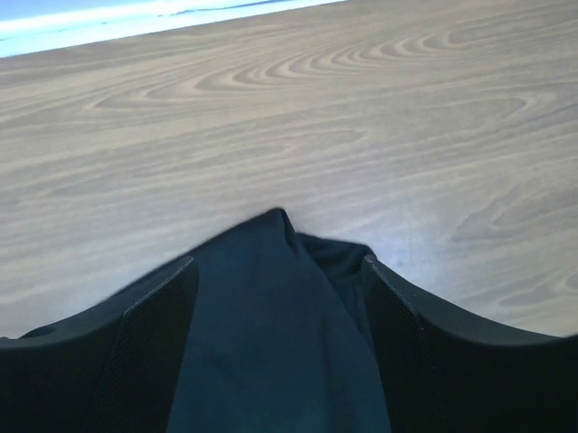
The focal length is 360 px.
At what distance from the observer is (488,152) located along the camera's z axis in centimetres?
30.7

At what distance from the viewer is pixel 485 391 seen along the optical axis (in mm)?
56

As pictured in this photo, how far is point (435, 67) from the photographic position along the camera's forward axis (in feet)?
1.062

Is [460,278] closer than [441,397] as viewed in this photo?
No

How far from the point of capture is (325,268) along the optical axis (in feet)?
0.934

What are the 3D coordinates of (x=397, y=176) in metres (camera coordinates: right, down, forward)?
(0.091, -0.036, 0.303)

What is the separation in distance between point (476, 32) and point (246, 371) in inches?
14.33

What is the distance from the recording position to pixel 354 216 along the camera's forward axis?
11.68 inches

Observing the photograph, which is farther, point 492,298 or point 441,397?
point 492,298

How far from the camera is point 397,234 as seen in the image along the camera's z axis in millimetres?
294

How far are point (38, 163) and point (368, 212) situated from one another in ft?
0.945

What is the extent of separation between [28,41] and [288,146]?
0.267 meters

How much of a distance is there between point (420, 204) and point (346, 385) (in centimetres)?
15.7

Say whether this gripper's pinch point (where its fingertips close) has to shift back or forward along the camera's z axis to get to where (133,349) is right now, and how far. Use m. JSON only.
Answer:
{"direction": "back", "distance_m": 0.058}

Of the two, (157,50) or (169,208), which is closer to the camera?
(169,208)

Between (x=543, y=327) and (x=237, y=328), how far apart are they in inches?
9.52

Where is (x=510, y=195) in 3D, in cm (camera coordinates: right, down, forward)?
(18.7, -2.0, 30.0)

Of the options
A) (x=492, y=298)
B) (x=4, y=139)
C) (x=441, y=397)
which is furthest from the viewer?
(x=4, y=139)

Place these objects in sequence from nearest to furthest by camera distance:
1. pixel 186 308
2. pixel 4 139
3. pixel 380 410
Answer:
pixel 186 308 < pixel 380 410 < pixel 4 139

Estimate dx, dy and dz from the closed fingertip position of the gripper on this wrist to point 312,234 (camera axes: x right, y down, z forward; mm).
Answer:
(24, -7, 145)

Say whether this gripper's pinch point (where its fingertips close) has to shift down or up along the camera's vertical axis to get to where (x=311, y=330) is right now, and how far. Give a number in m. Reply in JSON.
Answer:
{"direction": "down", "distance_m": 0.067}

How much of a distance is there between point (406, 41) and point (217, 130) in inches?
7.69

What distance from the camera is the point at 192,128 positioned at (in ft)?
1.023

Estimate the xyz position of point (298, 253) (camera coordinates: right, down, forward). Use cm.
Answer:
(0.5, 2.7, 27.9)

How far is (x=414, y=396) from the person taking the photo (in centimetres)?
8.8

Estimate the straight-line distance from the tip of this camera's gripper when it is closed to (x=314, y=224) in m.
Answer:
0.149

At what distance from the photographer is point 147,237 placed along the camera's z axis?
11.54 inches
